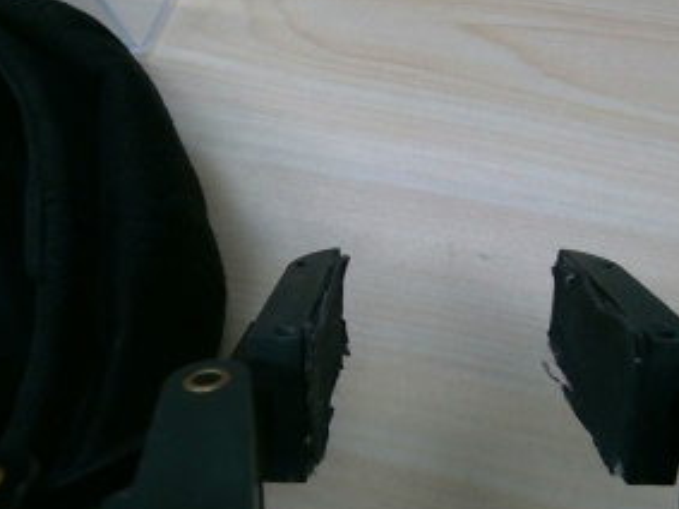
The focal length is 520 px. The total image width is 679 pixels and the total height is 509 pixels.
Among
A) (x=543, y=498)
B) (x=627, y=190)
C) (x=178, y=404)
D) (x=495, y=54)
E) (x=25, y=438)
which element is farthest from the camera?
(x=495, y=54)

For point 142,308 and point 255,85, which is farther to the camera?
point 255,85

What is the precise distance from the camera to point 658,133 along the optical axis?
0.16 meters

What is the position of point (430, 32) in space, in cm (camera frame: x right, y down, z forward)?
(3.3, -8.1, 18.8)

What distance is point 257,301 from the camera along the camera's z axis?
162mm

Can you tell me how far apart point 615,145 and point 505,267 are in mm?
57

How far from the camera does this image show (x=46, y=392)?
107mm

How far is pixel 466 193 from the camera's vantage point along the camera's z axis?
0.16 m

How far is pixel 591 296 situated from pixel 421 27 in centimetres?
14.2

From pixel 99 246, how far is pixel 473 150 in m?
0.11

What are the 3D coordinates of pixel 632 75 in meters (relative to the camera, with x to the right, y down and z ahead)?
(0.101, -0.062, 0.169)

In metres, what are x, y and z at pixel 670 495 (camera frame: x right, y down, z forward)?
(0.085, 0.062, 0.124)

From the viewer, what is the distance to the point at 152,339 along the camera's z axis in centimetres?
11.4

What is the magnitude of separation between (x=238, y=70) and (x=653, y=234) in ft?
0.50

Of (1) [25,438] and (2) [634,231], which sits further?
(2) [634,231]

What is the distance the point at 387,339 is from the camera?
0.15 meters

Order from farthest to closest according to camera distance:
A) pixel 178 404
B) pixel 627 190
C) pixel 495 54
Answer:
pixel 495 54 > pixel 627 190 > pixel 178 404

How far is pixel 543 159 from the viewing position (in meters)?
0.16

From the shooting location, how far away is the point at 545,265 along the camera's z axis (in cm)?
15.1

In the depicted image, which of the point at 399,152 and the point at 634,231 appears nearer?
the point at 634,231

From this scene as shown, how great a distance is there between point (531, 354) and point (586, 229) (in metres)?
0.04

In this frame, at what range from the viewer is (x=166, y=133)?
5.37 inches
